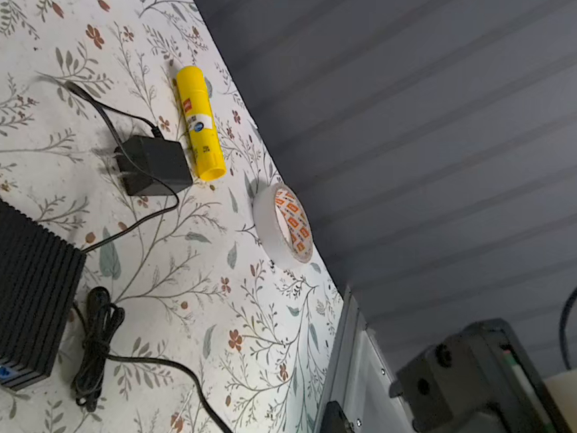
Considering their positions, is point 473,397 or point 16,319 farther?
point 16,319

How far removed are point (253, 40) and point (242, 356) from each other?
373 millimetres

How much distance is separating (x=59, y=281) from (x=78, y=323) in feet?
0.139

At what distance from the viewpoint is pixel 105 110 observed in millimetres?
331

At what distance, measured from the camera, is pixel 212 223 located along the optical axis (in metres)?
0.405

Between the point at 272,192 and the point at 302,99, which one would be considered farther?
the point at 302,99

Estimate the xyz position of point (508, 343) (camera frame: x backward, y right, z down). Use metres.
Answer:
(-0.157, 0.076, 0.042)

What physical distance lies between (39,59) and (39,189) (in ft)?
0.293

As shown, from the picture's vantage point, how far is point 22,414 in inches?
7.86

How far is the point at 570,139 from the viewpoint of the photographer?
0.535 metres

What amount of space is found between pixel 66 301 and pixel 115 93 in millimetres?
186

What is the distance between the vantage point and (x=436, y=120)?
1.840 ft

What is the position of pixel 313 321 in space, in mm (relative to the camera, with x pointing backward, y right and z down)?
(-523, 28, 117)

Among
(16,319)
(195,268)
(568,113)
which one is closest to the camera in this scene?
(16,319)

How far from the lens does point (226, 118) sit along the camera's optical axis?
0.505 meters

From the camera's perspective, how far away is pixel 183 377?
0.303 metres

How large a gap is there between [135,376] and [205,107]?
23.6 centimetres

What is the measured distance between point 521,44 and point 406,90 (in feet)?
0.401

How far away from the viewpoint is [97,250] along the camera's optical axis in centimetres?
27.7

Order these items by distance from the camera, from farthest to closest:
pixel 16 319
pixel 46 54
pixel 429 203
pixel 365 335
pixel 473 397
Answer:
pixel 365 335
pixel 429 203
pixel 46 54
pixel 16 319
pixel 473 397

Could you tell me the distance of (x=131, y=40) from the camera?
391 mm

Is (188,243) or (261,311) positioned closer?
(188,243)

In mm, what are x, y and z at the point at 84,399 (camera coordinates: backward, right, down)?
(-230, -111, 93)
